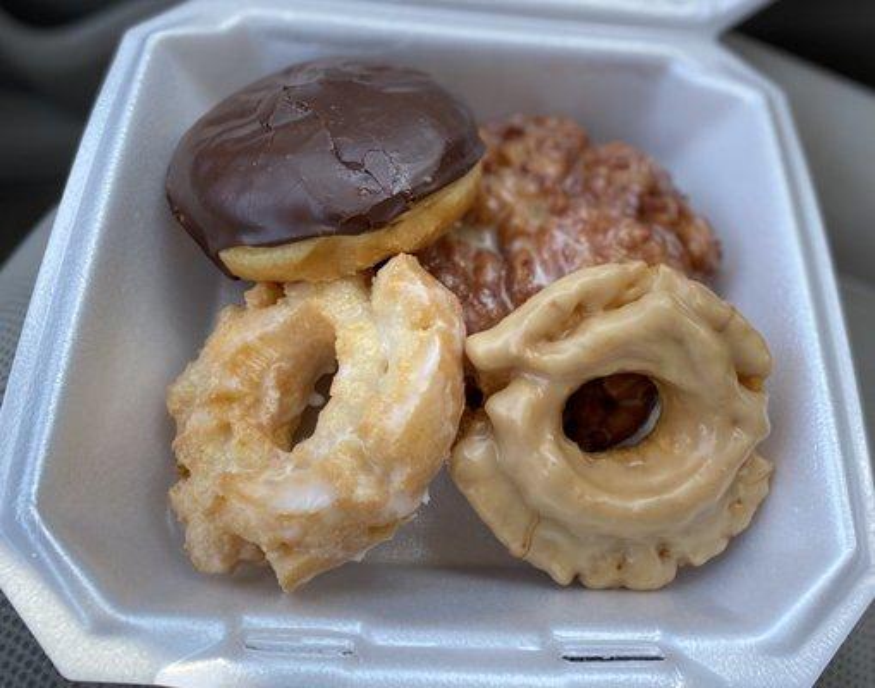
How far back from the lens is the chocolate glazed donut @ x=318, y=155? Answer: Approx. 40 cm.
How far back from the lens is the point at x=451, y=169? Answer: Approx. 41 cm.
How far back from the lens is the point at x=310, y=86? Answer: Approx. 42 cm.
